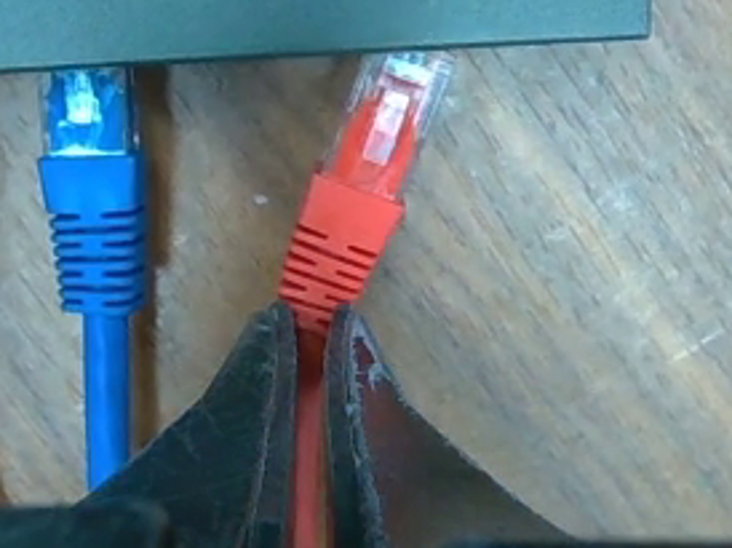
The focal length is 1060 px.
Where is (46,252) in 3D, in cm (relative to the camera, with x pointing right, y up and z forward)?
(-4.8, 0.3, 15.7)

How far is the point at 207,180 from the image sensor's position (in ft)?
0.51

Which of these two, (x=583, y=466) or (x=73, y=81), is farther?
(x=583, y=466)

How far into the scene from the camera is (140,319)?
0.16 metres

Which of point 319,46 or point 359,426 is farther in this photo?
point 319,46

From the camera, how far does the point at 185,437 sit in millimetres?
98

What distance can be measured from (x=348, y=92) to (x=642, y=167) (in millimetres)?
45

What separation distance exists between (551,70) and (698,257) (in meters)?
0.04

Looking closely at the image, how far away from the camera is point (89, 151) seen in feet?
0.46

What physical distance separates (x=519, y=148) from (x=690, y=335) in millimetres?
40

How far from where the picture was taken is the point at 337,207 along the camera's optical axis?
14.2cm

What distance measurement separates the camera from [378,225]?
0.14m

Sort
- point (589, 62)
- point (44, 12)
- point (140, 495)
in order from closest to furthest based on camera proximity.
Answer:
1. point (140, 495)
2. point (44, 12)
3. point (589, 62)

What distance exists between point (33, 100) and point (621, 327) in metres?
0.10

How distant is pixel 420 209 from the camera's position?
0.16m

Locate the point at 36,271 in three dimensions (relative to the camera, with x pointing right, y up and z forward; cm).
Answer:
(-5.0, 0.0, 15.7)

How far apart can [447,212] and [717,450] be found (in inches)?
2.26

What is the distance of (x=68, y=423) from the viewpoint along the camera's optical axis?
0.16m

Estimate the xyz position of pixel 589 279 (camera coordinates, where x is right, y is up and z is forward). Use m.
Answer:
(0.034, -0.001, 0.162)

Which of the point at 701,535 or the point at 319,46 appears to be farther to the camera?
the point at 701,535

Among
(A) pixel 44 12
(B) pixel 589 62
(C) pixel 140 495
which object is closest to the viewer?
(C) pixel 140 495

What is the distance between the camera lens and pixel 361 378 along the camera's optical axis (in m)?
0.12

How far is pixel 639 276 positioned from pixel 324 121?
5.3cm
